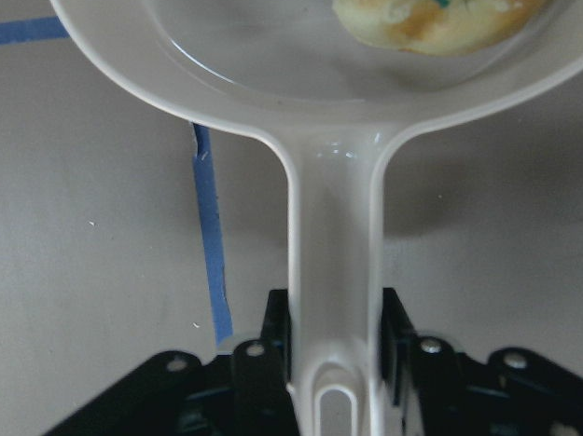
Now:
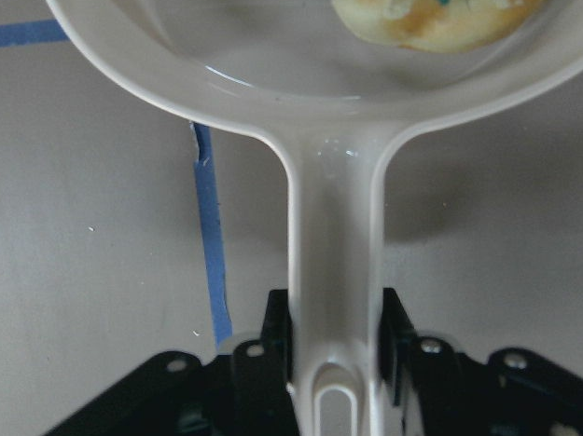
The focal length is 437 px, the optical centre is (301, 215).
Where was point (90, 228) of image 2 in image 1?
[91, 223]
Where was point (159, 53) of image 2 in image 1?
[156, 49]
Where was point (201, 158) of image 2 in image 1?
[200, 153]
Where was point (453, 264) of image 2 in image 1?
[450, 255]
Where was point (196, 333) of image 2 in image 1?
[196, 325]
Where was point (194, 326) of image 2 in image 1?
[194, 319]
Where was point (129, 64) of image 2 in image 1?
[126, 60]
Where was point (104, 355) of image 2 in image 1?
[106, 348]
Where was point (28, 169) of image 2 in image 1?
[29, 164]
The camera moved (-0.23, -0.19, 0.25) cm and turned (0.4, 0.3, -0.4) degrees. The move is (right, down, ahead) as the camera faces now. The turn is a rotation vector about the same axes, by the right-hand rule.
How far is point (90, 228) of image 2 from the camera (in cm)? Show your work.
Same point in image 1: (91, 223)
Lens distortion: small
Corrected for the turn = (91, 223) rotated by (-0.4, -0.3, 0.4) degrees = (88, 225)
Disparity in y = 225 - 228 = -3 px, too small to triangulate
Depth: about 22.3 cm
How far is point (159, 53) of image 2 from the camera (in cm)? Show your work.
Same point in image 1: (156, 49)
Lens distortion: small
Corrected for the turn = (156, 49) rotated by (-0.4, -0.3, 0.4) degrees = (155, 51)
Disparity in x = 155 - 159 = -4 px, too small to triangulate
Depth: about 17.8 cm
